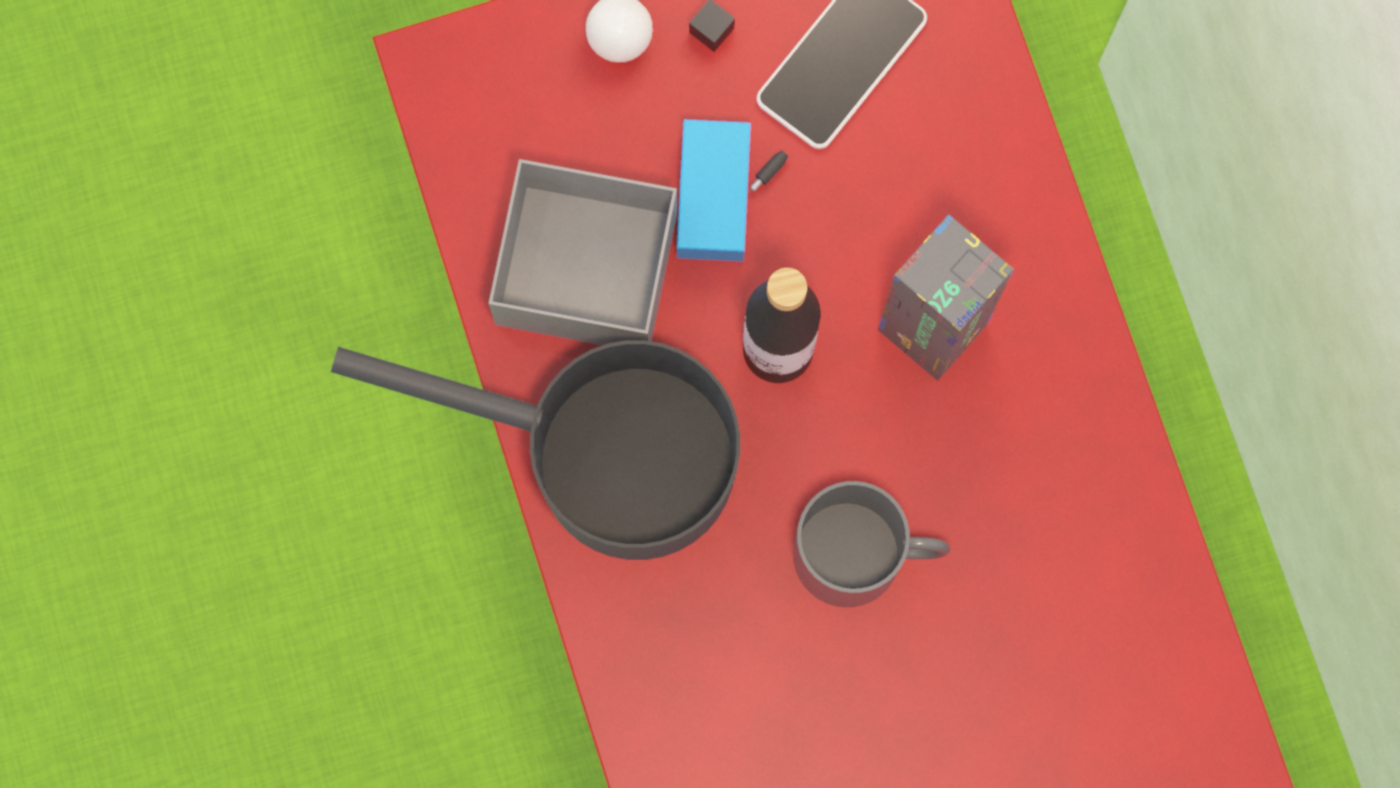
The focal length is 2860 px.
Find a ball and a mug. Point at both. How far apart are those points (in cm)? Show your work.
Ball: pixel (619, 29), depth ≈ 241.1 cm
Mug: pixel (855, 544), depth ≈ 238.1 cm
Gap across the image ≈ 47.5 cm
Depth gap = 241.1 − 238.1 = 3.0 cm
Total distance = √(gap across the image² + depth gap²) = √(47.5² + 3.0²) = 47.6 cm
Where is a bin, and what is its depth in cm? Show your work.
Location: (583, 255)
Opposite edges: (567, 338), (598, 174)
Size in pixels = √((598 − 567)² + (338 − 174)²) = 167 px
Actual size ≈ 13.9 cm
Depth = focal length × actual size ÷ size in pixels = 2860 × 13.9 ÷ 167 = 238.0 cm
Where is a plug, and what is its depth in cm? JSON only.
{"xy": [770, 169], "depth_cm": 243.3}
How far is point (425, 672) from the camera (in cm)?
325.2
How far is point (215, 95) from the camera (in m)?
3.38
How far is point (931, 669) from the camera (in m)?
2.37
